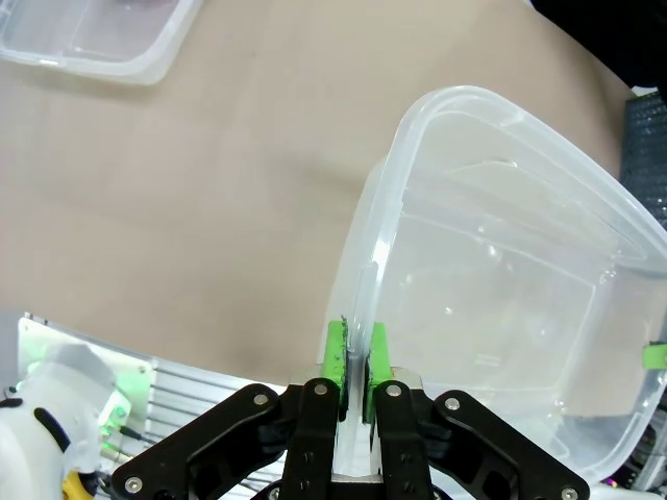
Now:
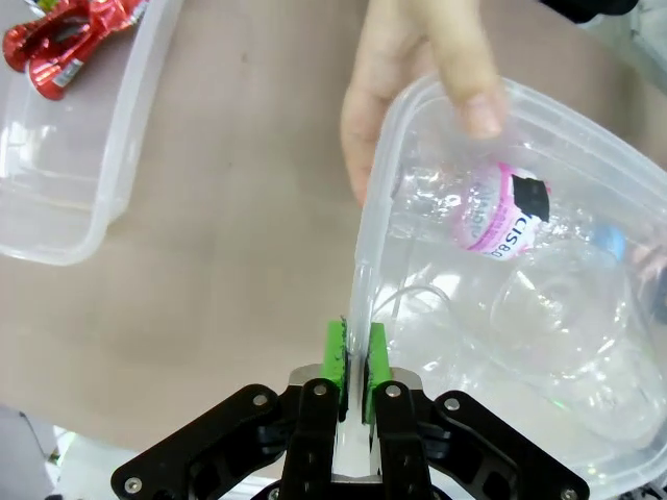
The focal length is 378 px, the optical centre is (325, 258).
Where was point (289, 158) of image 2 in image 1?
[285, 61]
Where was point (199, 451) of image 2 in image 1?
on the gripper
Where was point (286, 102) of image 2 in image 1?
[285, 25]
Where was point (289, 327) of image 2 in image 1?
[275, 198]
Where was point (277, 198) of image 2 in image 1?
[274, 88]
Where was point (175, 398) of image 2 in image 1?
[161, 268]
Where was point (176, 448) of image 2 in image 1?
on the gripper
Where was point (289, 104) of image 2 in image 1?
[288, 27]
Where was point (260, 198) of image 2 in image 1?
[260, 87]
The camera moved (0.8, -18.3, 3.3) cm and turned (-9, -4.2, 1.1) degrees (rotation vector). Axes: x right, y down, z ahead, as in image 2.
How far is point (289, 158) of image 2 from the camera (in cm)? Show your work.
Match in image 1: (285, 61)
Lens distortion: too large to triangulate
Depth by eye ~ 29.7 cm
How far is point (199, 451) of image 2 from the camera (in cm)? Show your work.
Match in image 1: it moves with the camera, so can't triangulate
Depth by eye ~ 7.9 cm
